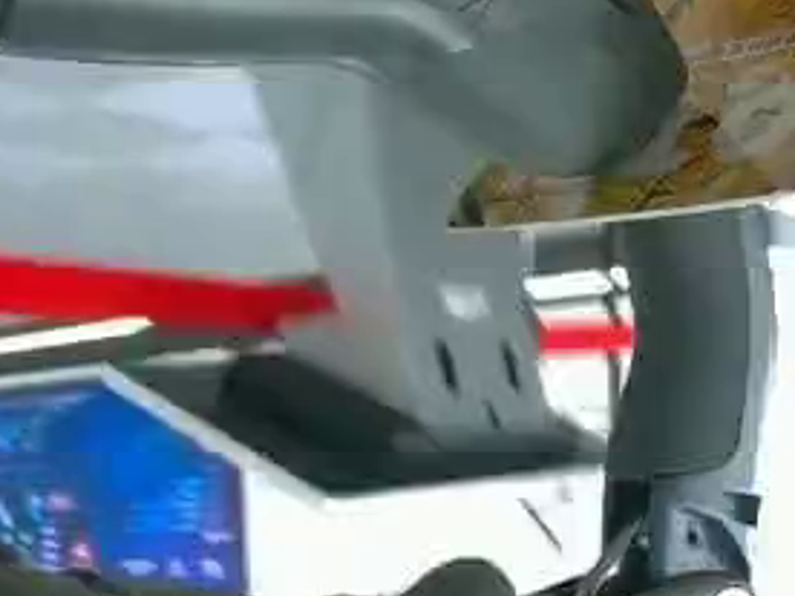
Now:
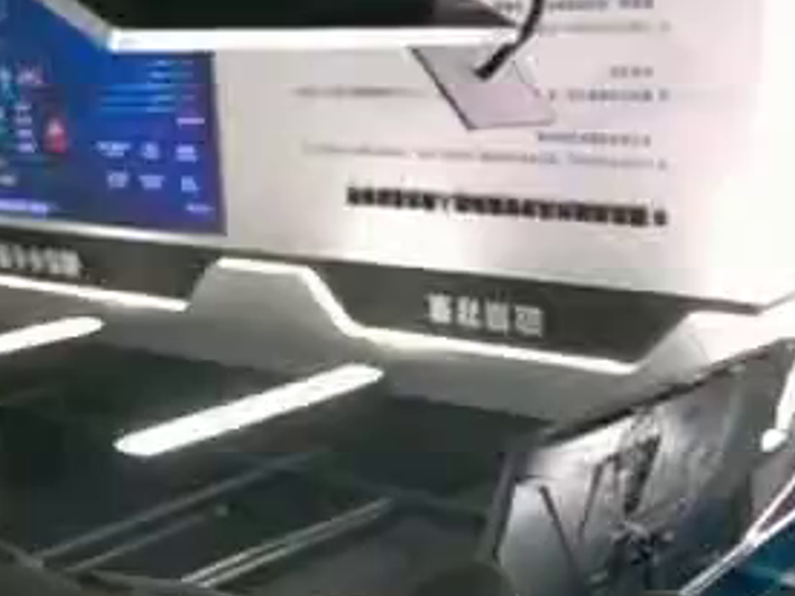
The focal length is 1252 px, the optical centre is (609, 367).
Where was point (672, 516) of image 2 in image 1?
out of view
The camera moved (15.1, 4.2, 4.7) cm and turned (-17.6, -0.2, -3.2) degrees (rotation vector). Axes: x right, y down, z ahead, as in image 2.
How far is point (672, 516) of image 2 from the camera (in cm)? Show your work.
Same point in image 1: out of view, so can't triangulate
Depth by eye ~ 360.7 cm
